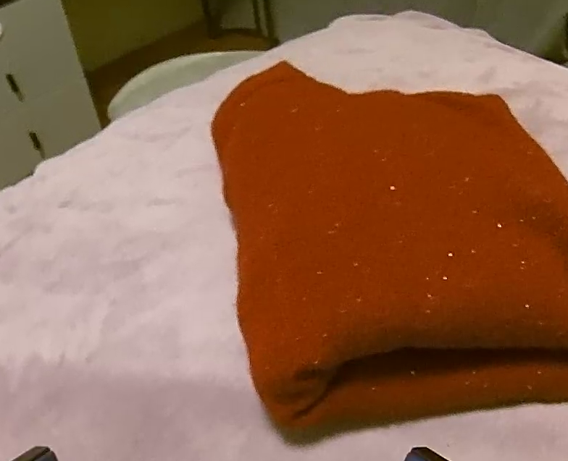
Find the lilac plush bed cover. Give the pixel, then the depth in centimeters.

(53,307), 31.5 cm

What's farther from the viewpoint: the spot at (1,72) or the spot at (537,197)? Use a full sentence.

Of the spot at (1,72) and the spot at (537,197), the one sitting further away is the spot at (1,72).

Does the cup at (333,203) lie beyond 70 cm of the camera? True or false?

I can't see the cup here.

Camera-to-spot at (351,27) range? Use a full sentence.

The range from the camera to the spot at (351,27) is 69.2 cm.

